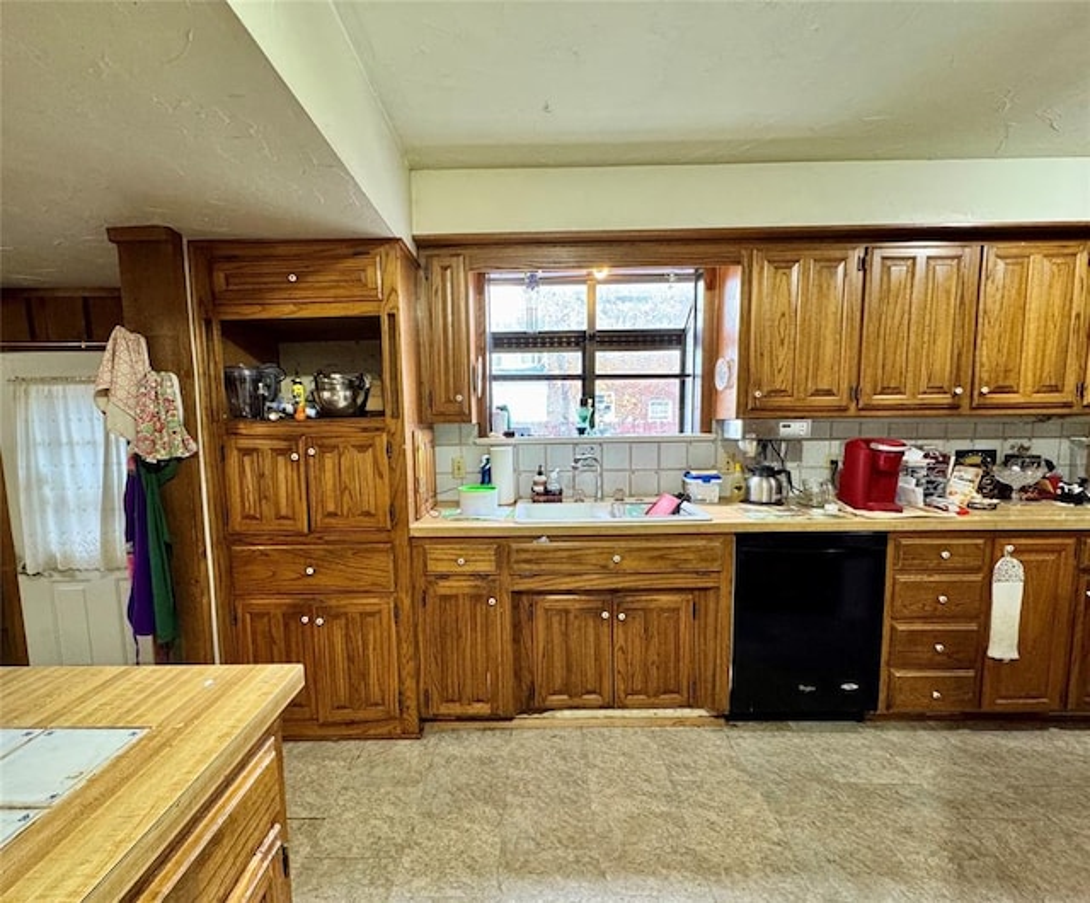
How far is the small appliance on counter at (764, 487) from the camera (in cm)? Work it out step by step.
Endpoints: (764, 464), (764, 505)
Real size ≈ 20.7 cm
Size in the image = 505 − 464 = 41 px
Focal length ≈ 500 px
Distance = focal length × real size ÷ size in the image = 500 × 20.7 ÷ 41 = 252.4 cm
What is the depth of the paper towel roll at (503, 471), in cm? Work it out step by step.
Endpoints: (501, 445), (504, 506)
Real size ≈ 31.7 cm
Size in the image = √((504 − 501)² + (506 − 445)²) = 61 px
Distance = focal length × real size ÷ size in the image = 500 × 31.7 ÷ 61 = 259.8 cm
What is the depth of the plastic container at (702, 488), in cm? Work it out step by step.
Endpoints: (682, 484), (722, 484)
Real size ≈ 20.4 cm
Size in the image = 722 − 682 = 40 px
Distance = focal length × real size ÷ size in the image = 500 × 20.4 ÷ 40 = 255.0 cm
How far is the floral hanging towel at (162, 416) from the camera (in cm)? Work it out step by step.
Endpoints: (165, 371), (165, 461)
Real size ≈ 34.0 cm
Size in the image = 461 − 371 = 90 px
Distance = focal length × real size ÷ size in the image = 500 × 34.0 ÷ 90 = 188.9 cm
